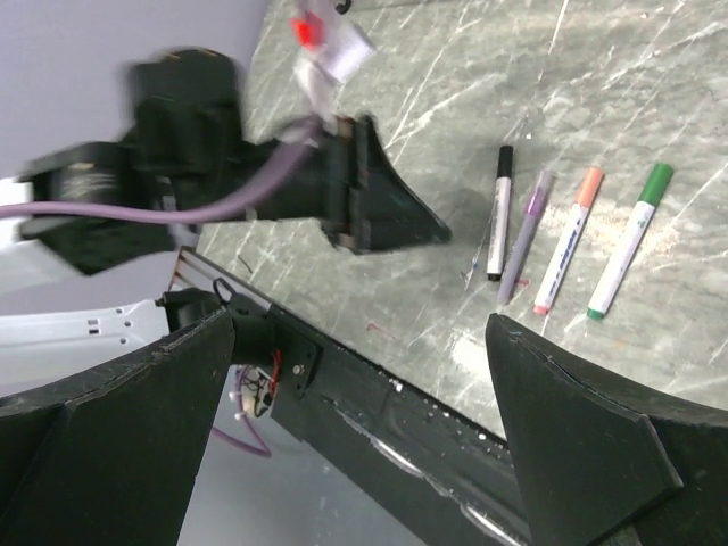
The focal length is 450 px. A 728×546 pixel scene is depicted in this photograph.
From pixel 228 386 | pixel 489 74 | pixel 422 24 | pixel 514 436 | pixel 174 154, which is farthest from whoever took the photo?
pixel 228 386

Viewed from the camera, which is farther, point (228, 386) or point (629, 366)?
point (228, 386)

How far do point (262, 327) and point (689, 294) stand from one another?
446 millimetres

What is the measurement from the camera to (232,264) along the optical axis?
0.677 meters

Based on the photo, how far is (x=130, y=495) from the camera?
89 mm

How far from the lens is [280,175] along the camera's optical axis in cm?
29.9

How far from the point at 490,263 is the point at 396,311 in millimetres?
116

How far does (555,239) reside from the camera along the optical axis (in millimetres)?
370

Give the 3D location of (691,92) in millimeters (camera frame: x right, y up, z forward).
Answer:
(232, 130, 322)

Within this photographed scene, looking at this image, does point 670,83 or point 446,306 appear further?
point 446,306

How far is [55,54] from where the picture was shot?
57.6 cm

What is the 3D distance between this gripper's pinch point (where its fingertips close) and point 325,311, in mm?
388

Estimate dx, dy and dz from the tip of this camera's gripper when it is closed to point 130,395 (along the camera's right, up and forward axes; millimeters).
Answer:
(-43, -7, -60)

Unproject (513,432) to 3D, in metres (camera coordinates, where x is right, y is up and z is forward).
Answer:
(0.038, -0.044, 0.121)

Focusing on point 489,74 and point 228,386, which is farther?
point 228,386

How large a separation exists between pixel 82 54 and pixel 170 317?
15.90 inches

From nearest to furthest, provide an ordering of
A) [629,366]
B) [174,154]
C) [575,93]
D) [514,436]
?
1. [514,436]
2. [174,154]
3. [629,366]
4. [575,93]

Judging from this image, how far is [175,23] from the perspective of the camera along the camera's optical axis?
25.99 inches

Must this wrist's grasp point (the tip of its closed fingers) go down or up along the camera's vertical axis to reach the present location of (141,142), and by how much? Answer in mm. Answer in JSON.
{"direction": "up", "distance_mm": 91}

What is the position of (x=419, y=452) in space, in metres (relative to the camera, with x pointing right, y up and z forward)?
(0.044, -0.172, 0.421)

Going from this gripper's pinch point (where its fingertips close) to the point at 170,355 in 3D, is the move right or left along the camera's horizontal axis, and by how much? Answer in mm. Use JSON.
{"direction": "left", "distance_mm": 43}

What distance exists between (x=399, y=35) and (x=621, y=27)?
9.65 inches

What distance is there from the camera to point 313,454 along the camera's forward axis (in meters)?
0.507

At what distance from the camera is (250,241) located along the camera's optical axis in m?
0.653

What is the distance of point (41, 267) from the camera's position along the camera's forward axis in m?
0.287

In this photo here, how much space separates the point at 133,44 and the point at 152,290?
384 mm
